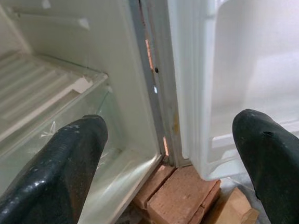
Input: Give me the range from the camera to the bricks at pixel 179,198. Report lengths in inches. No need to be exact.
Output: 19
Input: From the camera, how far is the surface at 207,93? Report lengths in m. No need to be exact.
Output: 0.27
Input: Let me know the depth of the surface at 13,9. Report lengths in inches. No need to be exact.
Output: 17
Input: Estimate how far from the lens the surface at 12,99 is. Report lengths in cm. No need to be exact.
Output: 35
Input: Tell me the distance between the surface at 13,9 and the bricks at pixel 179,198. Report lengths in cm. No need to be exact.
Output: 54
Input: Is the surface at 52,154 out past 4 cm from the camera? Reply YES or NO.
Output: YES
